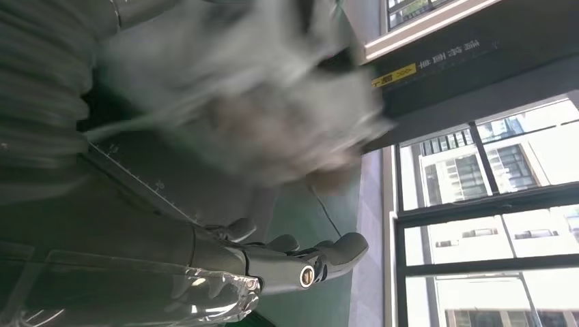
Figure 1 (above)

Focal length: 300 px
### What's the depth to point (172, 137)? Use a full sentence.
As far as I can tell, point (172, 137) is 0.258 m from the camera.

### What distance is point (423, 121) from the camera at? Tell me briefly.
The camera sees point (423, 121) at a depth of 0.269 m.

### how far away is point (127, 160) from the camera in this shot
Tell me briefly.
The distance from the camera to point (127, 160) is 0.220 m.

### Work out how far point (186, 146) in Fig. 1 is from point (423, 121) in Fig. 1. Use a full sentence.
The estimated distance from point (423, 121) in Fig. 1 to point (186, 146) in Fig. 1 is 0.218 m.

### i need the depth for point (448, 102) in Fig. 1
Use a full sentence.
Relative to the camera, point (448, 102) in Fig. 1 sits at a depth of 0.253 m.

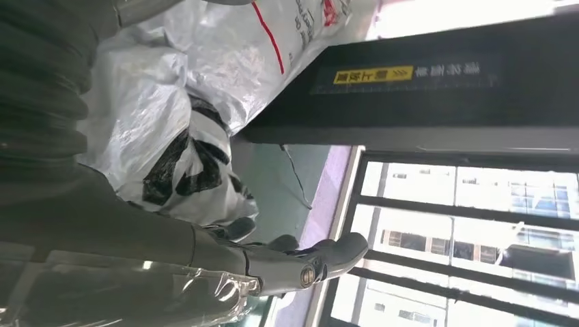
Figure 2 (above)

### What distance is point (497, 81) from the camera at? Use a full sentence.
In this image, the depth of point (497, 81) is roughly 0.250 m.

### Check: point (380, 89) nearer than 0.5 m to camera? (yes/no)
Yes.

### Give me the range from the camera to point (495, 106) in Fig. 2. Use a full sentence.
The range from the camera to point (495, 106) in Fig. 2 is 0.240 m.

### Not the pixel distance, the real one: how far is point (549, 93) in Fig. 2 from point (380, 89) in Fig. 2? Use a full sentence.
Point (549, 93) in Fig. 2 and point (380, 89) in Fig. 2 are 0.133 m apart.

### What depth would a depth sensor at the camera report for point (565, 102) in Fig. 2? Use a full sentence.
The distance from the camera to point (565, 102) in Fig. 2 is 0.220 m.

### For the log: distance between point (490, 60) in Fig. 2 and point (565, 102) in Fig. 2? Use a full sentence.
In the real scene, point (490, 60) in Fig. 2 and point (565, 102) in Fig. 2 are separated by 0.070 m, point to point.

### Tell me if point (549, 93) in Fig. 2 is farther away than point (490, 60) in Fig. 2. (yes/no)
No.

